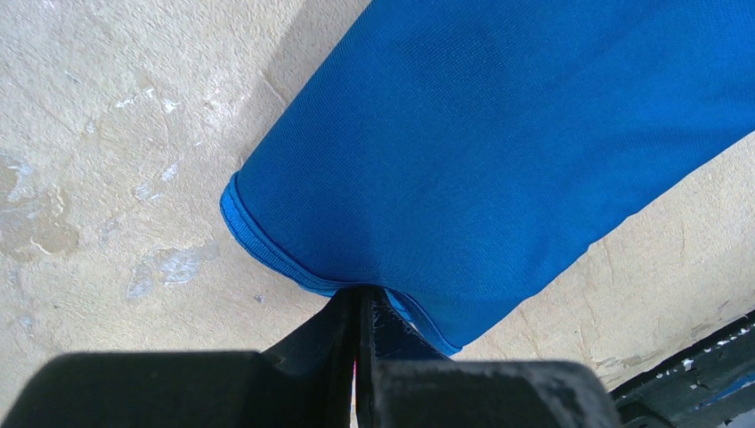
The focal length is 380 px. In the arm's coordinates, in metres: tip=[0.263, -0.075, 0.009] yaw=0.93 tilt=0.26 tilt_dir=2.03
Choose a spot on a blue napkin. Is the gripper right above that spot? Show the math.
Blue napkin: at (494, 122)
Spot straight below the gripper: (362, 277)
Error right in the image ≈ 0.040 m
Error up in the image ≈ 0.065 m
Image right, in the arm's axes = (cos(yaw), sin(yaw)) = (cos(0.93), sin(0.93)) = (0.598, 0.802)
Image up, in the arm's axes = (-sin(yaw), cos(yaw)) = (-0.802, 0.598)
Move = error right × image right + error up × image up = 0.040 × (0.598, 0.802) + 0.065 × (-0.802, 0.598) = (-0.028, 0.071) m
Target = tip + move = (0.263, -0.075) + (-0.028, 0.071) = (0.235, -0.004) m
Distance to move = √((-0.028)² + 0.071²) = 0.076 m
Lined up (within 0.02 m)? 0.076 ≥ 0.02, so no
